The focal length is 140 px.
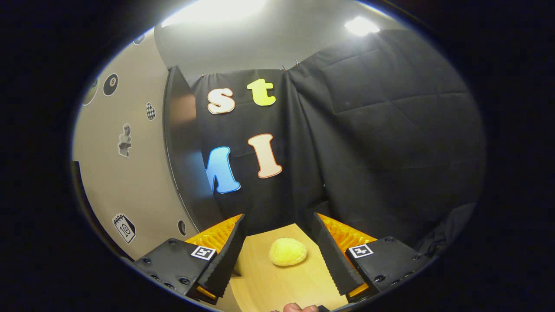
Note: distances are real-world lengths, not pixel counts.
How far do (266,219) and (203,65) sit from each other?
151.3 centimetres

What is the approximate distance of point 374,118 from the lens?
21.42 inches

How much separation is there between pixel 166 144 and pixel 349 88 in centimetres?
86.5

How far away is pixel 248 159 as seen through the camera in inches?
34.11

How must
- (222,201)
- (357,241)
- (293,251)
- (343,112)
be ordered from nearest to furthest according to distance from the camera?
(357,241)
(293,251)
(343,112)
(222,201)

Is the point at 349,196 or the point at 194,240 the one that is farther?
the point at 349,196

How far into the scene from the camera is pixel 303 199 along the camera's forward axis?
36.49 inches

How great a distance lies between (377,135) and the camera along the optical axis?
54.7cm

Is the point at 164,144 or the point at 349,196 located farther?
the point at 349,196

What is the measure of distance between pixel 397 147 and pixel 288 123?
717 millimetres

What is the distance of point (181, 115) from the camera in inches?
14.35

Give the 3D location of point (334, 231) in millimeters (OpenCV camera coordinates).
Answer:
(50, 73, 102)

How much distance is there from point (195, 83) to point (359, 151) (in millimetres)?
1217

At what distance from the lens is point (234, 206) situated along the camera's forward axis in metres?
0.81

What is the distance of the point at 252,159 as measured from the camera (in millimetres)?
874

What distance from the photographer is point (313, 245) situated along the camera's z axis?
20.86 inches

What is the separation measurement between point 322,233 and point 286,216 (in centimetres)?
90.6

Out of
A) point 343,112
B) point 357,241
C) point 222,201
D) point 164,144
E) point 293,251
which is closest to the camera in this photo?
point 357,241

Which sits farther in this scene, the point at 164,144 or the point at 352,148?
the point at 352,148

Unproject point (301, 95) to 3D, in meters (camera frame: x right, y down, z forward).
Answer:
(0.165, -0.514, 0.890)

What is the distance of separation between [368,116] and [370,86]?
195mm

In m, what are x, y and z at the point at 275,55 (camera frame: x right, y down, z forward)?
(-0.025, -1.163, 1.003)

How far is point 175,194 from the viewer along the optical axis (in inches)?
10.31
